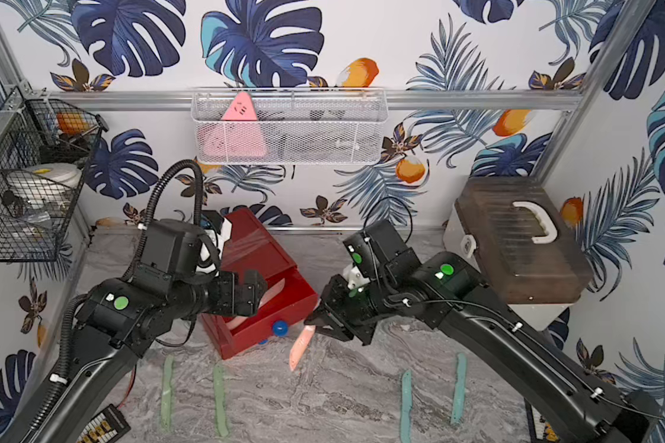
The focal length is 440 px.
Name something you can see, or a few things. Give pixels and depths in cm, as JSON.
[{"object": "left yellow connector board", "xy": [120, 426], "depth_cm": 87.6}]
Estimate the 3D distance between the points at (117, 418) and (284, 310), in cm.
41.0
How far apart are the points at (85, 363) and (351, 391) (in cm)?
62.9
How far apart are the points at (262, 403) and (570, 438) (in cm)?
58.5
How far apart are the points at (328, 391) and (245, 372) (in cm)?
18.5
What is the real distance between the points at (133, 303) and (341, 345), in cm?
63.3
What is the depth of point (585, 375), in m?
0.453
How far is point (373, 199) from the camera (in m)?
1.202
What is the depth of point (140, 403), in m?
0.924
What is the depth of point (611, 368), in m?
0.881
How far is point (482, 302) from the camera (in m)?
0.490
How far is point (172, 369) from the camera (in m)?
0.969
